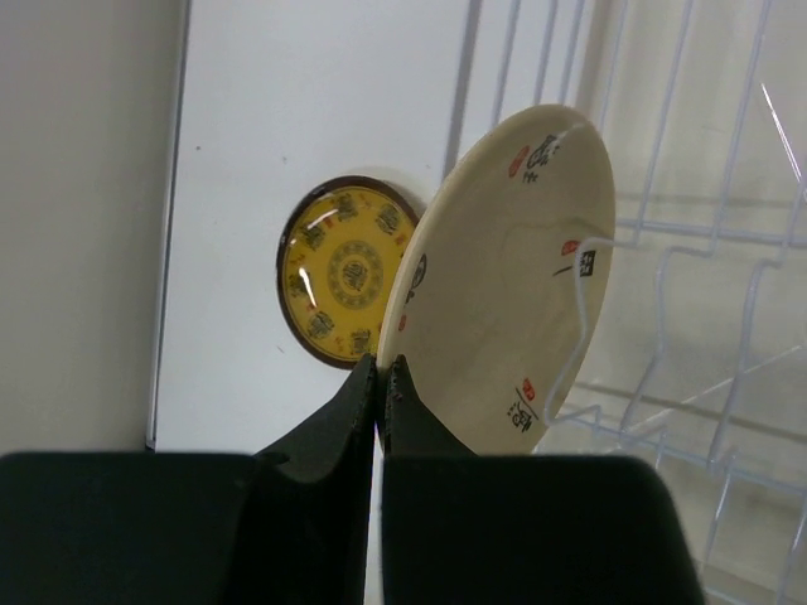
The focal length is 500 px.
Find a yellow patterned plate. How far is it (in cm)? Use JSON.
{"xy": [348, 232], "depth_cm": 39.8}
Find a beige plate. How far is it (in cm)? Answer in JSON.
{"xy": [483, 322], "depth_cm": 19.1}
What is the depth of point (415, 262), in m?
0.142
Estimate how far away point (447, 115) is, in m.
0.353
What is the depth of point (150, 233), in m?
0.565
